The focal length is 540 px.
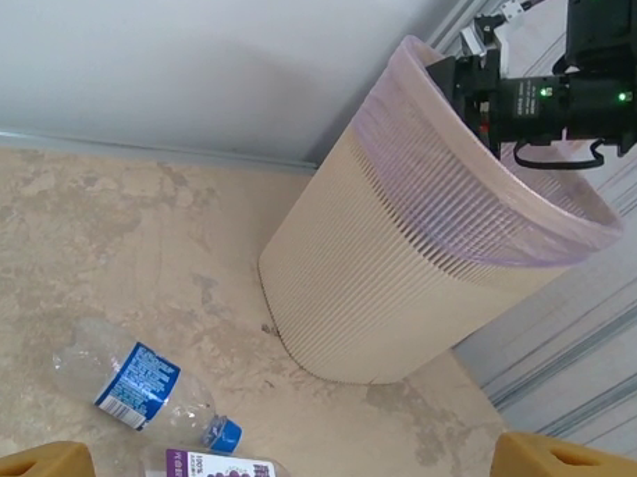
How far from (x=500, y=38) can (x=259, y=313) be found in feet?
1.209

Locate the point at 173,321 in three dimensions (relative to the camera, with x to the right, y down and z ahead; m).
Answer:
(-0.143, 0.082, 0.523)

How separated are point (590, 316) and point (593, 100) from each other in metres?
0.398

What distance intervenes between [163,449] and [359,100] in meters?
0.743

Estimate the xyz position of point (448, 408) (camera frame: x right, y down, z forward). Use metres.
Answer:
(0.167, 0.219, 0.700)

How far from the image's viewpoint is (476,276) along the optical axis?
0.497 m

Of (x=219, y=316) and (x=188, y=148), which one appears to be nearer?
(x=219, y=316)

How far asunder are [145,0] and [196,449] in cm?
50.0

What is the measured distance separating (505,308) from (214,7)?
497mm

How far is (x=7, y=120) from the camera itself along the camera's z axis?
64.3 cm

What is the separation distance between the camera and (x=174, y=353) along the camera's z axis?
497mm

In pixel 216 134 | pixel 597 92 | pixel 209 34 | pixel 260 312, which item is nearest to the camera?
pixel 597 92

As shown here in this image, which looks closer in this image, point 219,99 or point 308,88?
point 219,99

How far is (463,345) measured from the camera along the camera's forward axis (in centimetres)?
87.4

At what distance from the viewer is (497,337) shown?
84.1 centimetres

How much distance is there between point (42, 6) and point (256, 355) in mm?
435

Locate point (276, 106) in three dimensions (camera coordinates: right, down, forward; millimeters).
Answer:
(-70, -214, 888)

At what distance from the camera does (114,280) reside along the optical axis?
0.514 metres

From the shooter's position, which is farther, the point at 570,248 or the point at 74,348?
the point at 570,248

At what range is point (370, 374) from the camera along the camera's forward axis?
2.023 feet

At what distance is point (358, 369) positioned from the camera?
59.7 centimetres

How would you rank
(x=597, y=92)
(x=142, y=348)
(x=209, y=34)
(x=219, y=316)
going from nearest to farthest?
(x=142, y=348)
(x=597, y=92)
(x=219, y=316)
(x=209, y=34)

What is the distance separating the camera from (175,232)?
615mm
